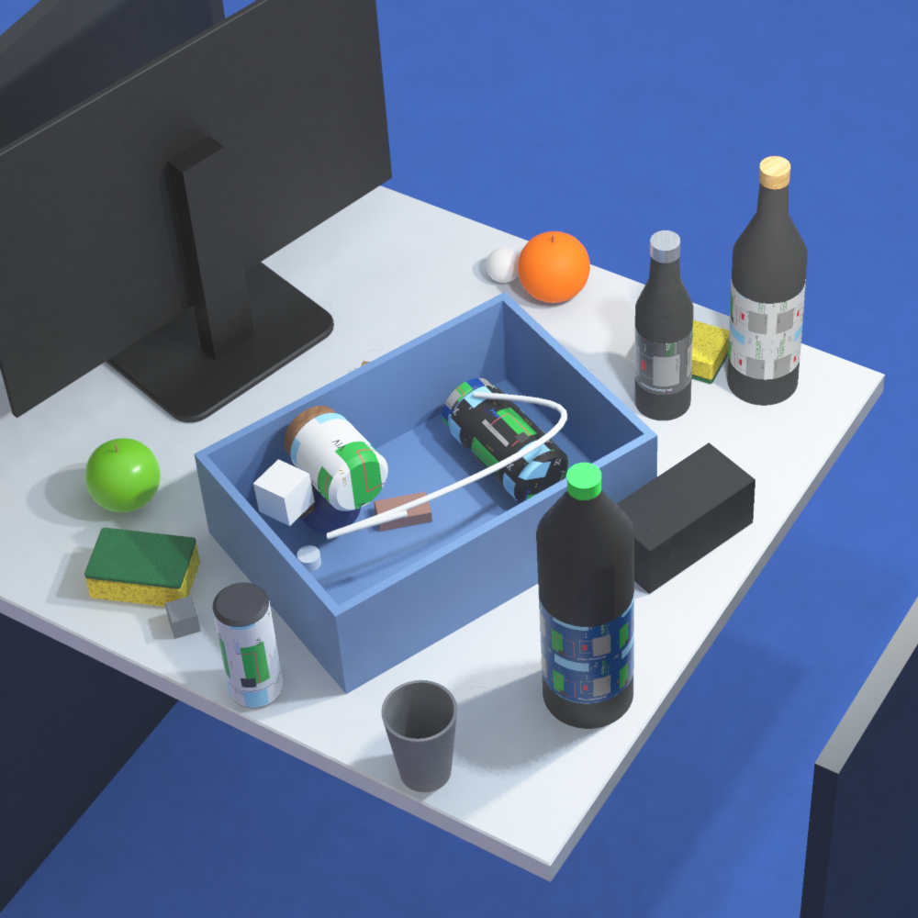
measured depth of the spot at <488, 532> (m) ... 2.3
measured depth of the sponge at pixel <141, 566> (m) ... 2.4
measured depth of the spot at <387, 13> (m) ... 4.4
